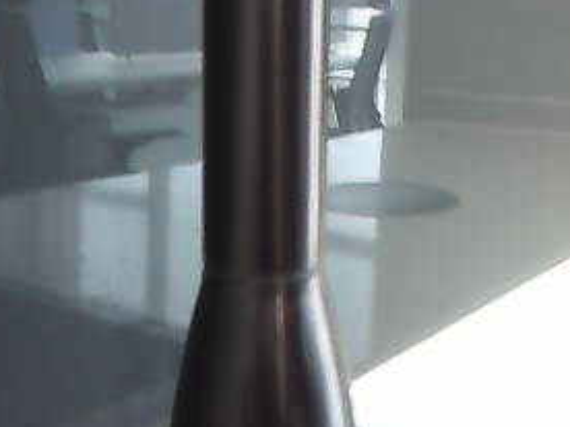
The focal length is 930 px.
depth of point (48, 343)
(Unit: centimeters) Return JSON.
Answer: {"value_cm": 26.6}
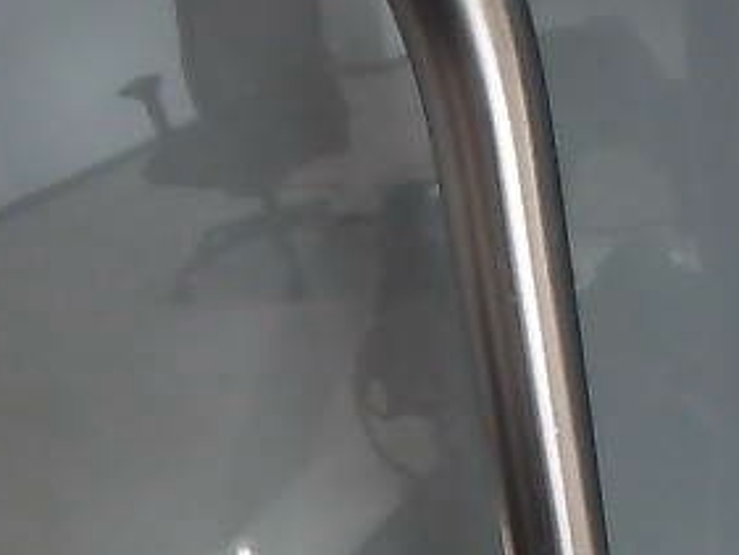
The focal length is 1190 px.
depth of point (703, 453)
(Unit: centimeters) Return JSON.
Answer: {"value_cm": 32.7}
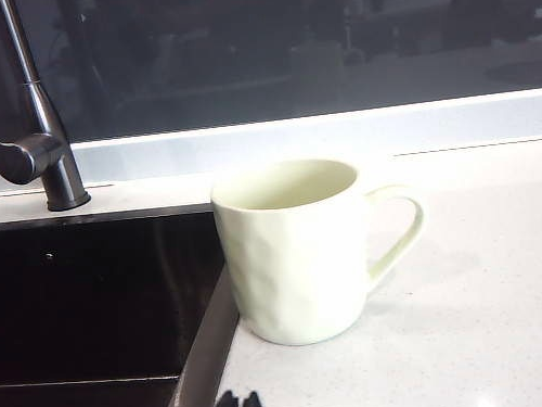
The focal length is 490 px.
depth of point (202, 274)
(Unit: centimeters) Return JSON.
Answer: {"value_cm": 51.4}
